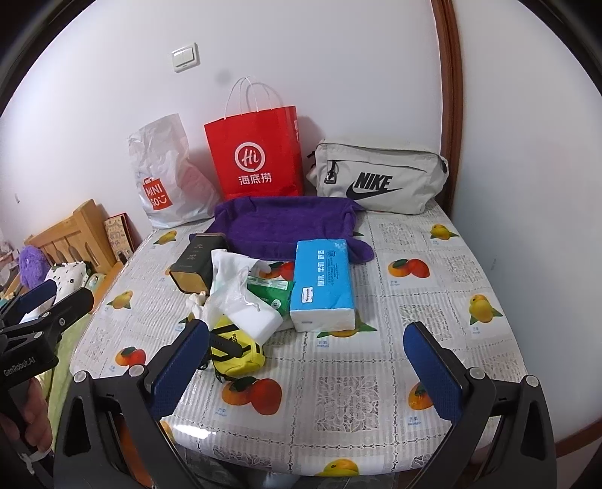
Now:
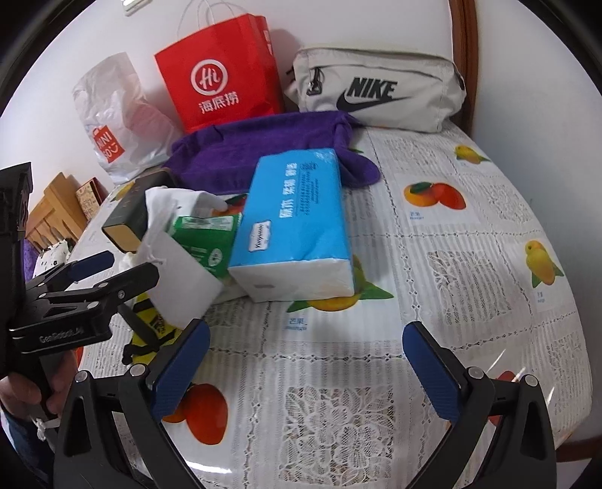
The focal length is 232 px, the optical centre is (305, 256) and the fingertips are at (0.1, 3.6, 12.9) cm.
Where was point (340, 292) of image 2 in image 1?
[347, 327]
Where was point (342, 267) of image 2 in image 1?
[350, 313]
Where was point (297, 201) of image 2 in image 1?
[326, 276]
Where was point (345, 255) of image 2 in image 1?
[352, 307]
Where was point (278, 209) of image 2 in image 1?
[316, 280]
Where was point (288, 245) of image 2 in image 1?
[323, 301]
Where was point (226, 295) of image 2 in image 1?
[281, 327]
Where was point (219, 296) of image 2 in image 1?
[278, 328]
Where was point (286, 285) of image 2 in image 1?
[318, 322]
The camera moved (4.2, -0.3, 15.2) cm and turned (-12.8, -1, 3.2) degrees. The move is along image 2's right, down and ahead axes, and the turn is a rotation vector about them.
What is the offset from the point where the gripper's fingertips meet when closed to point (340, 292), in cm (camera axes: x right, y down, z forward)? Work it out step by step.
Match in image 1: (347, 327)
Lens distortion: too large to triangulate
Depth ~ 18.2 cm
Right of the camera = (x - centre x) * depth / focal length = (340 - 305) * 18.2 / 232 = 2.7 cm
Down from the camera = (y - centre y) * depth / focal length = (292 - 256) * 18.2 / 232 = 2.8 cm
Offset = (right, down, depth) - fingertips = (2.7, 2.8, 18.2) - (0.1, 3.6, 12.9) = (2.6, -0.8, 5.3) cm
Between the fingers? no
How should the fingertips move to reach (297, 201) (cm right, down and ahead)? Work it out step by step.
Match in image 1: (326, 276)
Lens distortion: small
Corrected for the turn = (326, 276) rotated by (12.8, 1, -3.2) degrees = (330, 223)
Parallax in x = 330 - 297 = 33 px
Pixels from centre = 330 - 305 = 25 px
Depth = (focal length * move right - pixels from centre * move ahead) / parallax = (232 * 4.2 - 25 * 15.2) / 33 = (974.4 - 380) / 33 = 594.4 / 33 = 18.0 cm
Right of the camera = (x - centre x) * depth / focal length = (297 - 305) * 18.0 / 232 = -0.6 cm
Down from the camera = (y - centre y) * depth / focal length = (201 - 256) * 18.0 / 232 = -4.3 cm
Offset = (right, down, depth) - fingertips = (-0.6, -4.3, 18.0) - (0.1, 3.6, 12.9) = (-0.7, -7.9, 5.1) cm
Between the fingers? no
